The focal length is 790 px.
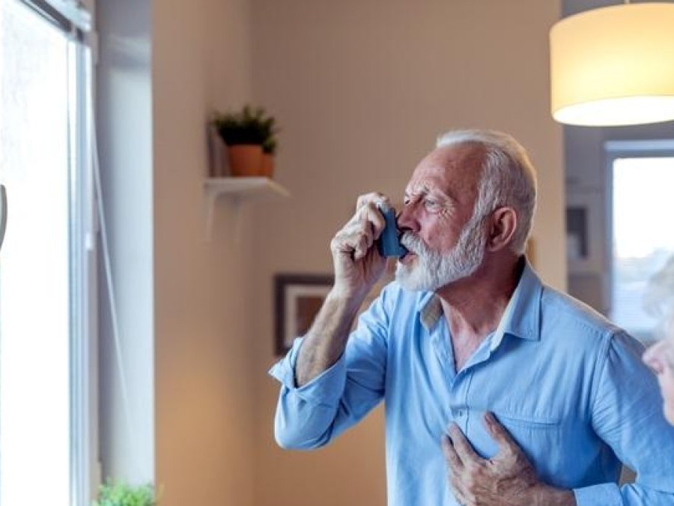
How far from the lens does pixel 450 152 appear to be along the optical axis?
1.25 metres

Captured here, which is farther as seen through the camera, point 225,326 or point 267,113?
point 267,113

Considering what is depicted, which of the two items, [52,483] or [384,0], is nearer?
[52,483]

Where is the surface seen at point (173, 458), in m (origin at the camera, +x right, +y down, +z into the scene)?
(-0.41, 0.52, 1.98)

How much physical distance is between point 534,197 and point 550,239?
65.4 inches

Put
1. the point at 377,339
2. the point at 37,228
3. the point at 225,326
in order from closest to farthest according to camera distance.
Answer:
the point at 377,339
the point at 37,228
the point at 225,326

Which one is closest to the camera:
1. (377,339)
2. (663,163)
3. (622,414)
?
(622,414)

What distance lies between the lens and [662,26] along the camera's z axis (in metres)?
1.83

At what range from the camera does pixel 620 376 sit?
45.1 inches

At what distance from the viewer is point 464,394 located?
123 centimetres

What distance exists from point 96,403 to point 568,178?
3.77 m

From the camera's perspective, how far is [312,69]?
2974 millimetres

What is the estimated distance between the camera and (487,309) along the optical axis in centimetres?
127

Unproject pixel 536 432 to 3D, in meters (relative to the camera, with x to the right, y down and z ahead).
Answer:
(0.29, 0.26, 1.18)

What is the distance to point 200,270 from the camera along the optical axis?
2.21m

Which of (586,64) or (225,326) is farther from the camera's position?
(225,326)

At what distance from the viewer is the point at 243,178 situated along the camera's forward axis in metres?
2.27

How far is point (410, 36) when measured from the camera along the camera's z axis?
2.95 meters

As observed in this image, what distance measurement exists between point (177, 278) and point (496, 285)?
990 millimetres

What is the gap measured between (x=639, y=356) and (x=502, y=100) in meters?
1.86

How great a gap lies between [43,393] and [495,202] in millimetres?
1054

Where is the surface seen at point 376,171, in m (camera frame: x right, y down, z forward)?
(0.15, -0.30, 2.96)

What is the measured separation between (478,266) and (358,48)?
75.0 inches
